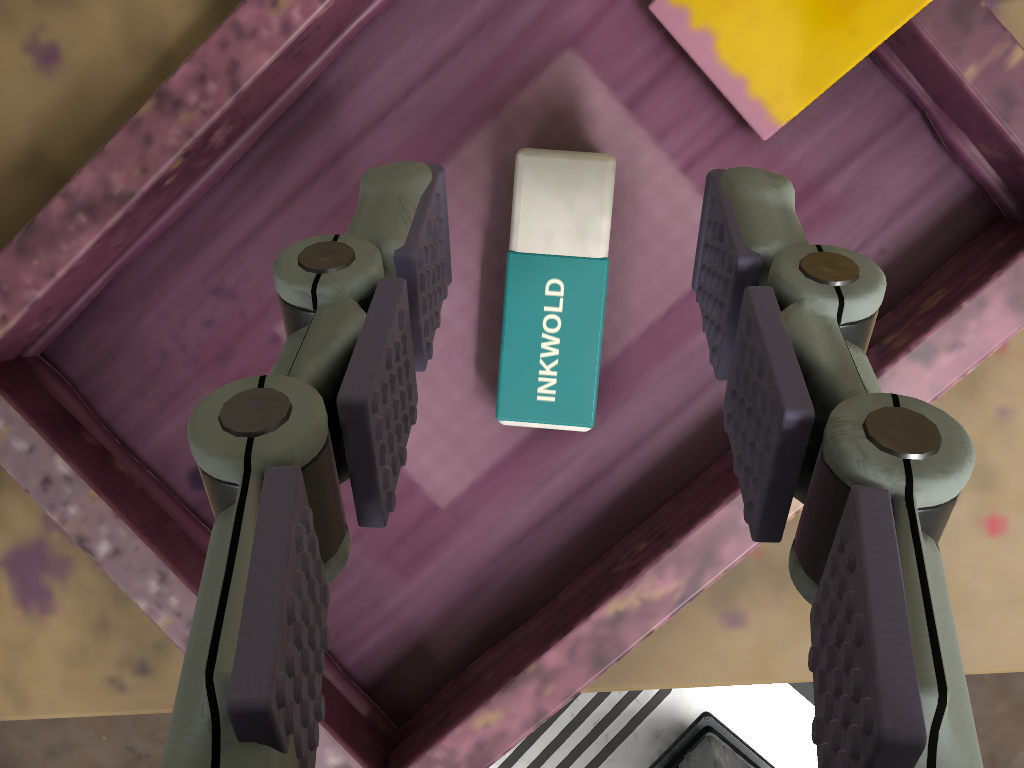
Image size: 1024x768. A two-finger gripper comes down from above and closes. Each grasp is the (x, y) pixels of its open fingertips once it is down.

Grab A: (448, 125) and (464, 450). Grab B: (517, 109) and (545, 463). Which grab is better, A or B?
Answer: B

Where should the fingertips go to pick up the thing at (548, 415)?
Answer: [[458, 285], [654, 294]]

